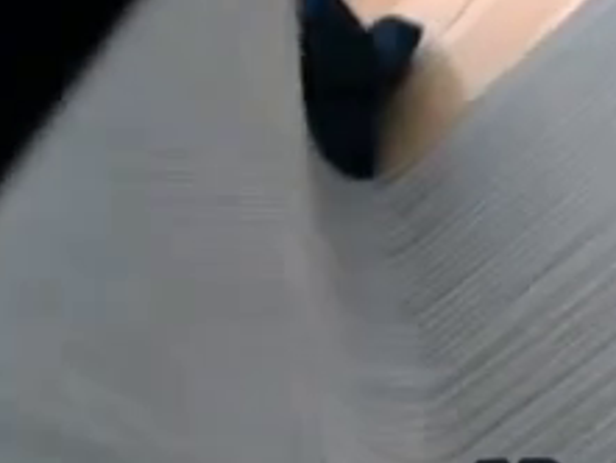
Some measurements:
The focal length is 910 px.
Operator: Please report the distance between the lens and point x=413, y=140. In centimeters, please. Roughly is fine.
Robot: 32 cm
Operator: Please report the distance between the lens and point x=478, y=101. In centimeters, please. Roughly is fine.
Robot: 30 cm
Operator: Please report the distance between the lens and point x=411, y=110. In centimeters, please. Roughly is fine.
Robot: 33 cm
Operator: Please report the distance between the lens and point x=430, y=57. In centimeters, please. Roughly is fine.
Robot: 34 cm
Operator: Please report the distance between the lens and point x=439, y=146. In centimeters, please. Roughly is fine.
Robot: 30 cm
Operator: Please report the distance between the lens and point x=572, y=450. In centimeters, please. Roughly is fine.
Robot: 19 cm
